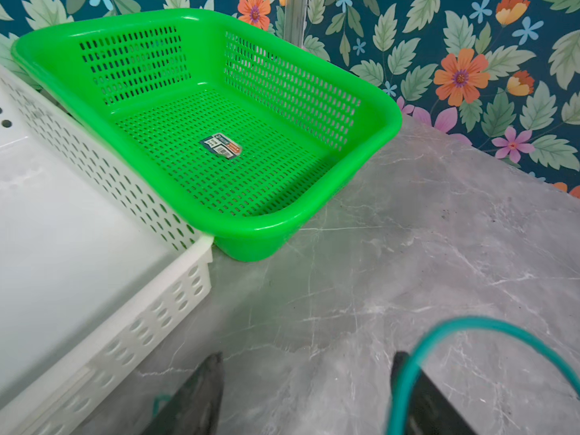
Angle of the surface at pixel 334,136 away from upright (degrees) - 7°
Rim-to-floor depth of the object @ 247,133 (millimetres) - 99 mm
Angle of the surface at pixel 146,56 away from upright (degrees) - 4°
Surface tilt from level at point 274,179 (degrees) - 2°
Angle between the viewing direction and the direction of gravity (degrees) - 41°
